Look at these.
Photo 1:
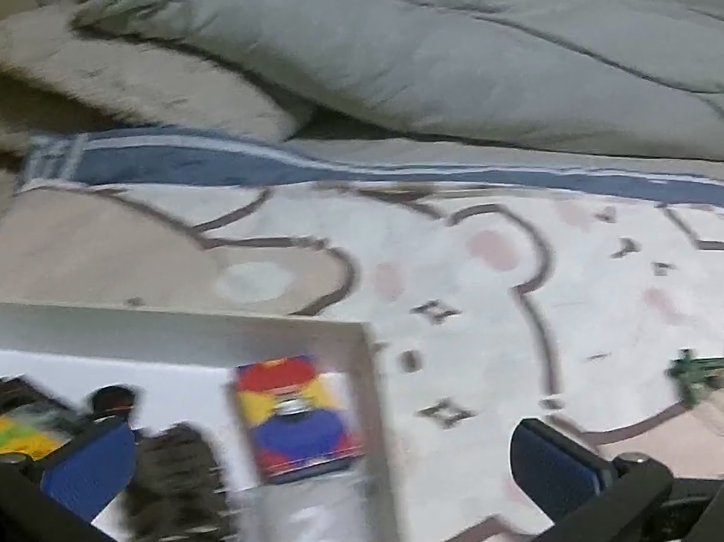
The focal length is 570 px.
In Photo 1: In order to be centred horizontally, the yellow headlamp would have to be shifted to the right.
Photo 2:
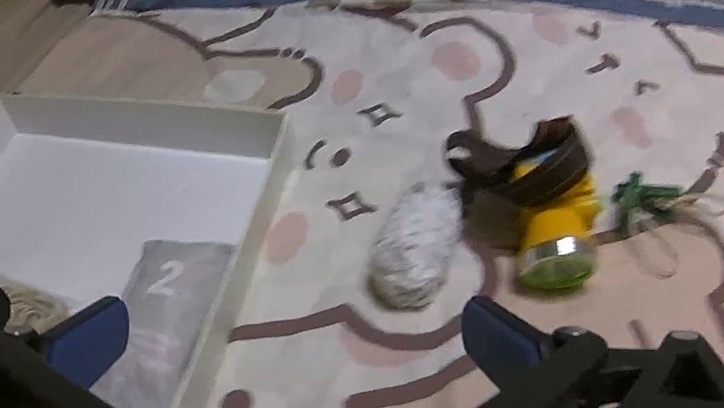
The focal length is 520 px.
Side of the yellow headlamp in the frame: right.
